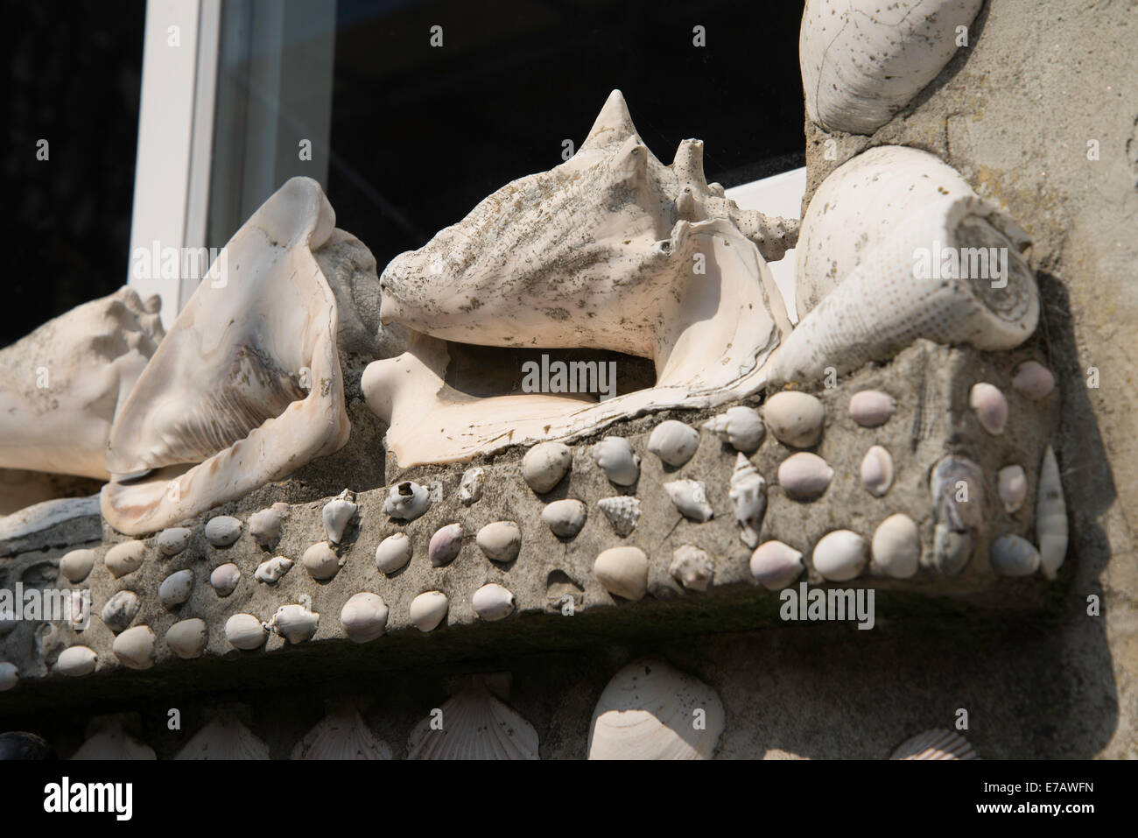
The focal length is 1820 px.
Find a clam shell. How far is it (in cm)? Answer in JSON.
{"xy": [656, 715], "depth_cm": 115.4}
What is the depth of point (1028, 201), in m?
1.134
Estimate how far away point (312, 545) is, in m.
1.258
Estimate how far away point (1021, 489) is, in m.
1.030
